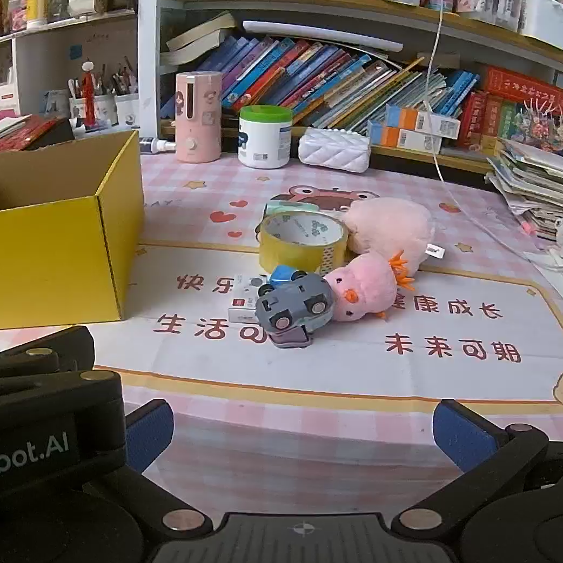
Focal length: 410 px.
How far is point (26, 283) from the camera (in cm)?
28.4
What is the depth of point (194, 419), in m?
0.265
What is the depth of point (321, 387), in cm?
29.5
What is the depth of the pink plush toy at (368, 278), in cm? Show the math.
Real span ≈ 5.2 cm
Edge pixels: (363, 254), (376, 313)
Apparent span = √((376 - 363)² + (313 - 254)²) = 60 px
Depth = focal length · real span / apparent span = 410 · 5.2 / 60 = 35.5 cm
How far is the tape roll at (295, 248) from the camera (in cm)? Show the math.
Real span ≈ 8.5 cm
Edge pixels: (259, 240), (346, 244)
Apparent span = √((346 - 259)² + (244 - 240)²) = 87 px
Depth = focal length · real span / apparent span = 410 · 8.5 / 87 = 40.1 cm
